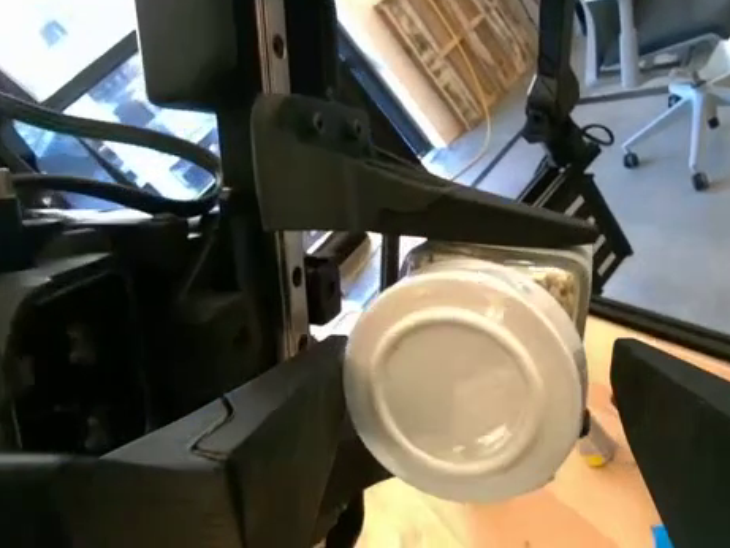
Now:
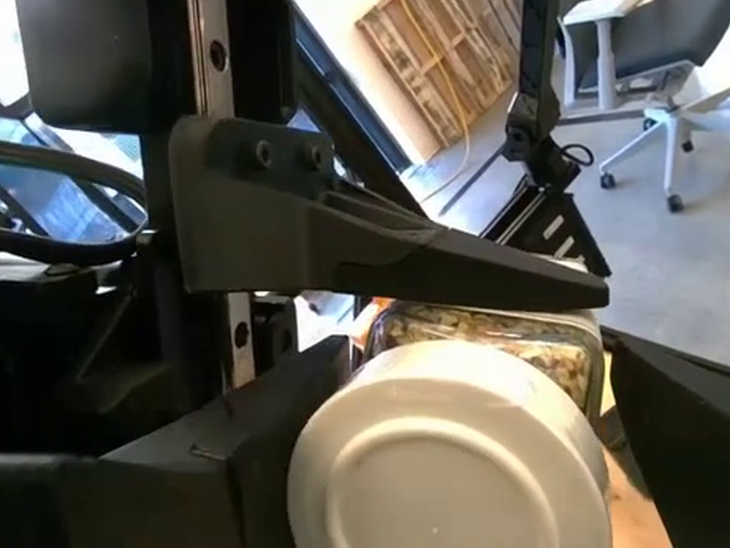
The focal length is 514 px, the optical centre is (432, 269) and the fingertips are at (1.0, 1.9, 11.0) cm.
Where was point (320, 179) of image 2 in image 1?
[360, 147]
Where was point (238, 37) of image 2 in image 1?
[292, 30]
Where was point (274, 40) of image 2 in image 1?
[319, 32]
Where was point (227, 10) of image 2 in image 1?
[284, 8]
